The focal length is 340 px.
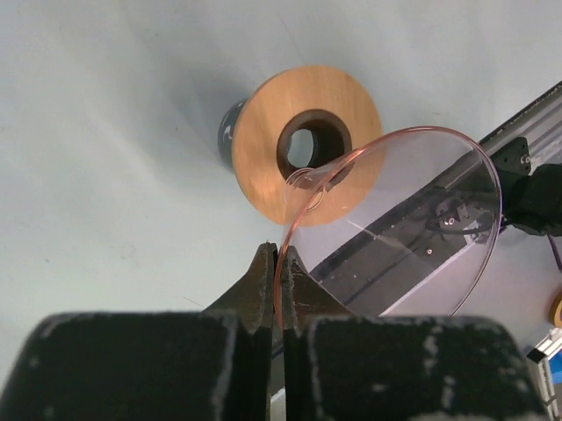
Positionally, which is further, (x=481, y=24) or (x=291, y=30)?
(x=481, y=24)

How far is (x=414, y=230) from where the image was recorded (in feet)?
0.58

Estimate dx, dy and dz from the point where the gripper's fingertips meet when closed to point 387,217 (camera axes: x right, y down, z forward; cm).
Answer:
(5.6, -1.5, 2.8)

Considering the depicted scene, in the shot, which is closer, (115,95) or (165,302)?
(115,95)

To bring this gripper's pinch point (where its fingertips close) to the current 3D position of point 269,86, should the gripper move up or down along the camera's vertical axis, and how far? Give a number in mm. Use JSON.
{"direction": "up", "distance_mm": 103}

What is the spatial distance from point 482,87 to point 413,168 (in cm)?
41.7

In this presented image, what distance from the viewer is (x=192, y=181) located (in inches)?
14.46

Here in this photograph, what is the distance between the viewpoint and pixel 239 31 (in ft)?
1.13

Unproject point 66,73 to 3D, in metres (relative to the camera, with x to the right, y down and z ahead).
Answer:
(-0.192, -0.124, 0.299)

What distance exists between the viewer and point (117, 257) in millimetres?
359

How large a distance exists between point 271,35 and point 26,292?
35.9cm

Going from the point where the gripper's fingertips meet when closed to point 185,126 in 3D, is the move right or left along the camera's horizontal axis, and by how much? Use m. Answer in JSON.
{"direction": "left", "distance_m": 0.099}

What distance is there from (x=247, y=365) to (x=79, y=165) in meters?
0.34

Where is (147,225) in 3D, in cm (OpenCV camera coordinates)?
(-14.4, 1.3, 36.2)

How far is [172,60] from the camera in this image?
0.33 m

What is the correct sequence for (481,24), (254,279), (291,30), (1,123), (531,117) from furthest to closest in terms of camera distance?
(531,117)
(481,24)
(291,30)
(1,123)
(254,279)

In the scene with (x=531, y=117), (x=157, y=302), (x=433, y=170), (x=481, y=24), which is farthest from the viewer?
(x=531, y=117)

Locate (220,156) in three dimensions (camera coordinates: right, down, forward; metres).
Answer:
(-0.068, -0.061, 0.372)

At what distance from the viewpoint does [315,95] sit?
24.2 cm

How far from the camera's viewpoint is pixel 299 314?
0.08m

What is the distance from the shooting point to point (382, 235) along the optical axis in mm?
179

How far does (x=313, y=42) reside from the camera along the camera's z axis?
0.38 m

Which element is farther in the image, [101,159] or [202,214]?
[202,214]

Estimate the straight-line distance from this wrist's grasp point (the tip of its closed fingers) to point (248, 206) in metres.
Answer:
0.26

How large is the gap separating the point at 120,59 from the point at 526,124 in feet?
1.90

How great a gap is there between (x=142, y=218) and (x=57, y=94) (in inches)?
5.36

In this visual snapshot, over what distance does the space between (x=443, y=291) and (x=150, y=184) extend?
290 millimetres
